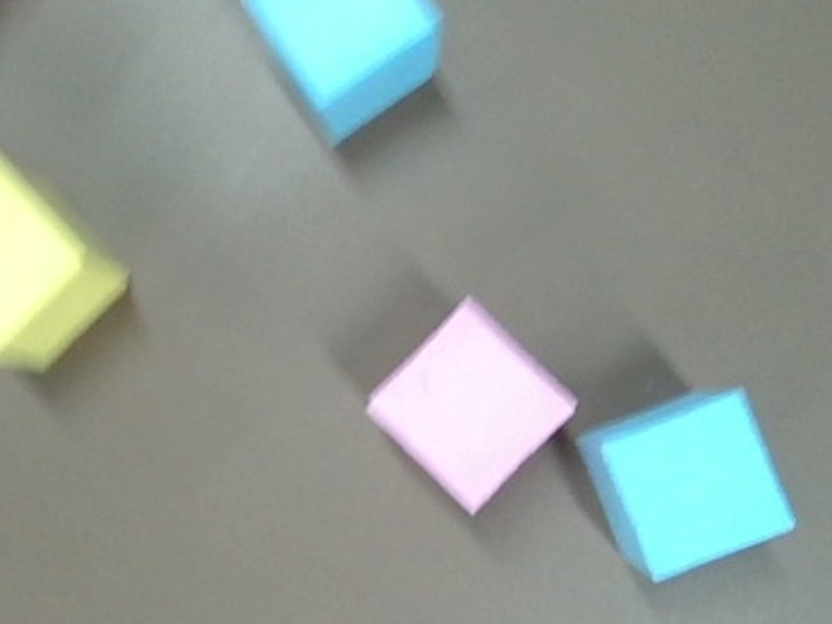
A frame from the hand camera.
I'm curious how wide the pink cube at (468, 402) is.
Just about 6.2 cm.
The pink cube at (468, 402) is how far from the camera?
Around 38.0 cm.
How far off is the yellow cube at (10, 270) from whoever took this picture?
Estimated at 39.8 cm.
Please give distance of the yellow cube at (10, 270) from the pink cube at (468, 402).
I get 20.2 cm.
